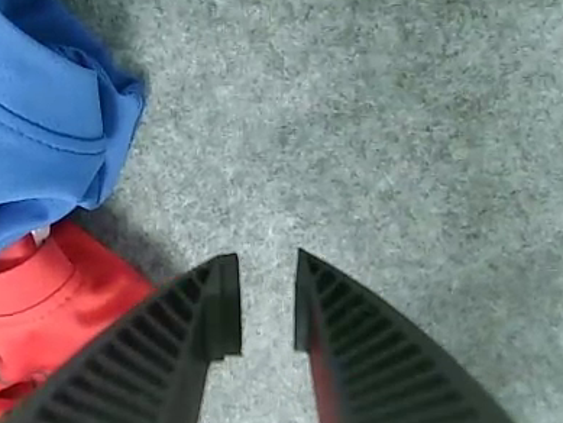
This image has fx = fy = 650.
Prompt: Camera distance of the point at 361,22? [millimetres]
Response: about 226 mm

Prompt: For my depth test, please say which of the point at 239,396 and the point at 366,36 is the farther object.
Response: the point at 239,396

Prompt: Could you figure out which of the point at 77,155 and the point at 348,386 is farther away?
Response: the point at 77,155

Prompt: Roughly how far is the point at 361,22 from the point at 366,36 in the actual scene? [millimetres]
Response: about 5 mm

